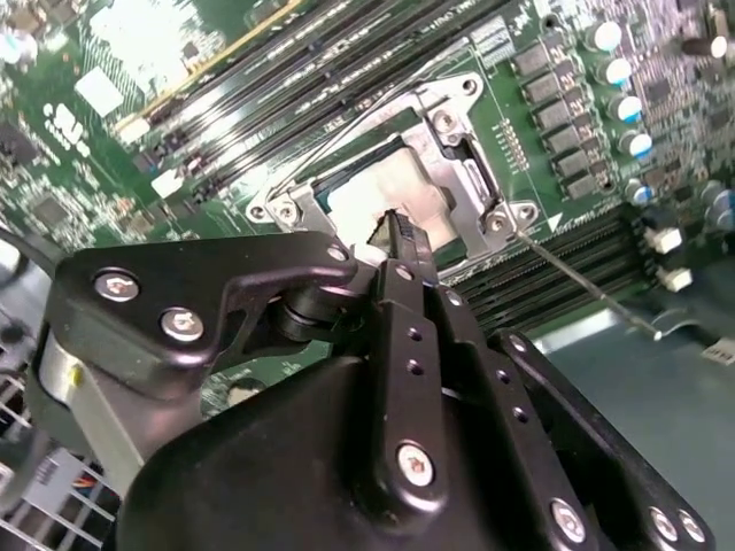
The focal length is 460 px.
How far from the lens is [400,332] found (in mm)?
93

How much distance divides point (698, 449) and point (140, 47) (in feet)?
0.768

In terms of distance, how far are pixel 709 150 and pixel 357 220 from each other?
139mm

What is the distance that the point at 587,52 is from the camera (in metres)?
0.157

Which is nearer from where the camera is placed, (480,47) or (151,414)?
(151,414)

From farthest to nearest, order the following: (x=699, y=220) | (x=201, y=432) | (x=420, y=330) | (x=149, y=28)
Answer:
(x=699, y=220) → (x=149, y=28) → (x=420, y=330) → (x=201, y=432)

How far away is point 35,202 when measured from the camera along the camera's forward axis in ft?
0.613

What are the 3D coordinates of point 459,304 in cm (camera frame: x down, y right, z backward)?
(0.9, 2.6, -12.6)

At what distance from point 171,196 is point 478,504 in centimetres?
16.4

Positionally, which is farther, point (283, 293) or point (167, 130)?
point (167, 130)

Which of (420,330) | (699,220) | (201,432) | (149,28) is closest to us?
(201,432)

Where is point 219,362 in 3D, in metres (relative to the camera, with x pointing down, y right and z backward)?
(0.019, -0.030, -0.094)

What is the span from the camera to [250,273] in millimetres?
93

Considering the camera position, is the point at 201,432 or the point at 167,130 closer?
the point at 201,432

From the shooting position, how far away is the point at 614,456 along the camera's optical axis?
9.3 centimetres

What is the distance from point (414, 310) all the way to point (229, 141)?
10.6 cm

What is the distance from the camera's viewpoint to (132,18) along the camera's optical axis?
153 mm

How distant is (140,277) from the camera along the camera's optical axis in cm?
7.7

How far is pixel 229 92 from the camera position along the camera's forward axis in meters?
0.161

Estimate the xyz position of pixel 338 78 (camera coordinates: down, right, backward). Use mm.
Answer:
(-68, -10, -159)

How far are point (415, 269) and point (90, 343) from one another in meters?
0.084

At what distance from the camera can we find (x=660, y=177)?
177 mm
